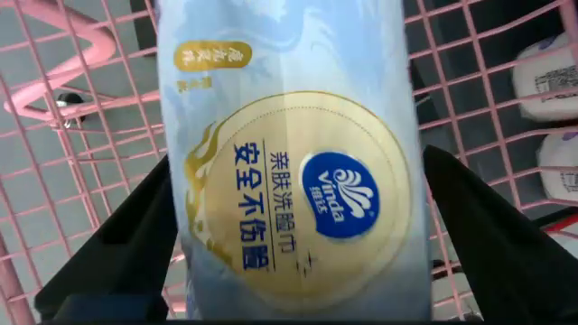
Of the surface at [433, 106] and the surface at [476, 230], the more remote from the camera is the surface at [433, 106].
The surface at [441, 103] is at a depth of 29 centimetres.
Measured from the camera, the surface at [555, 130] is 24 centimetres away.
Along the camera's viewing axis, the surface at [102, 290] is 7 centimetres out.
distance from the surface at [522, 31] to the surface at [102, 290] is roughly 36 centimetres
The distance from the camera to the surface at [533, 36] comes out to 27 centimetres.
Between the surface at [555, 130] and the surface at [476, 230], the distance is 23 centimetres.
